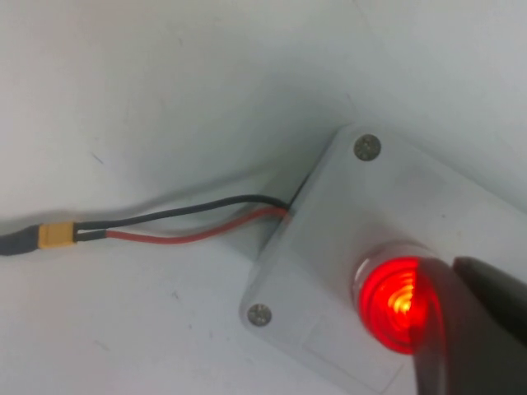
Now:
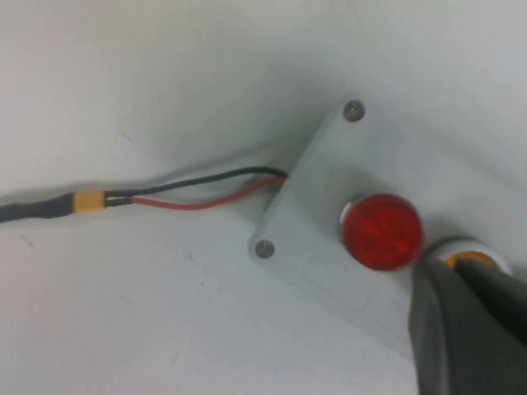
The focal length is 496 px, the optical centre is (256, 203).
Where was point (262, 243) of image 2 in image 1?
[256, 308]
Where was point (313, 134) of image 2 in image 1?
[316, 155]
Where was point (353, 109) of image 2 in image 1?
[366, 145]
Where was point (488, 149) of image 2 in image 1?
[525, 172]
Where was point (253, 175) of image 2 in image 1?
[246, 204]
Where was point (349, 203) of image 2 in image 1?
[365, 262]
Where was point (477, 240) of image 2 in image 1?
hidden
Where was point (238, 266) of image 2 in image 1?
[231, 306]
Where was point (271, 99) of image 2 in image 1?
[266, 115]
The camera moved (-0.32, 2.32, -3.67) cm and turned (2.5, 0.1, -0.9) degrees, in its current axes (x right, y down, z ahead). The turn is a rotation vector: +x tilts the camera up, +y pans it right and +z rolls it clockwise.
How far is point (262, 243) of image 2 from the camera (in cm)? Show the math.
In image 1: (256, 308)
Lens distortion: small
With the camera's turn undone = (256, 308) rotated by (-2.5, -0.1, 0.9) degrees = (253, 331)
Shift in y = 331 - 243 = 88 px
Pixels from centre = 331 - 203 = 128 px
Depth = (focal length · move down - pixels from centre · move ahead) / shift = (496 · 2.32 - 128 · (-3.67)) / 88 = (1150.72 - (-469.76)) / 88 = 1620.48 / 88 = 18.4 cm
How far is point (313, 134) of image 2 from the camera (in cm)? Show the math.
In image 1: (316, 155)
Lens distortion: small
With the camera's turn undone = (316, 155) rotated by (-2.5, -0.1, 0.9) degrees = (316, 178)
Shift in y = 178 - 134 = 44 px
Pixels from centre = 178 - 203 = -25 px
Depth = (focal length · move down - pixels from centre · move ahead) / shift = (496 · 2.32 - (-25) · (-3.67)) / 44 = (1150.72 - 91.75) / 44 = 1058.97 / 44 = 24.1 cm
